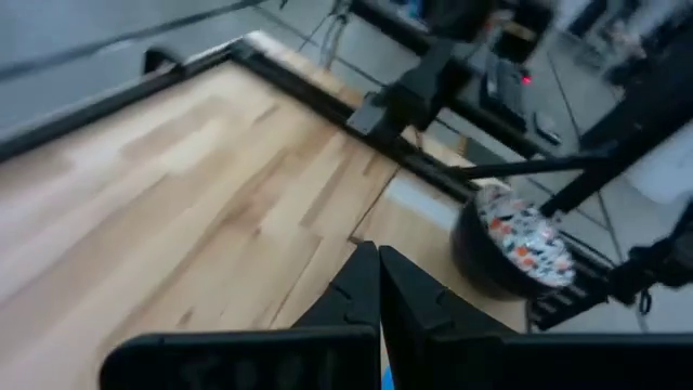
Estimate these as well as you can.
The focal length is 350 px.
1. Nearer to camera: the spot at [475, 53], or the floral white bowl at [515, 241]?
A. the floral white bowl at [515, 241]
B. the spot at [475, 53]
A
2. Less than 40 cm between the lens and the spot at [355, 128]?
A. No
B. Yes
A
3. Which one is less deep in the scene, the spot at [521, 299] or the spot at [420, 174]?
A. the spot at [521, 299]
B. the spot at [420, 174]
A
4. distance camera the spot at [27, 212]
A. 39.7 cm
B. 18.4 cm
A
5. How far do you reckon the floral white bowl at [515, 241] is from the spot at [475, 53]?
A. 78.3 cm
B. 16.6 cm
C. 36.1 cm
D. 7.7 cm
A
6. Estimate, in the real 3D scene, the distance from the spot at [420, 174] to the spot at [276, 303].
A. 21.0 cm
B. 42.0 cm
B
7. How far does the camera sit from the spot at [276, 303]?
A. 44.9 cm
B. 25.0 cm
A
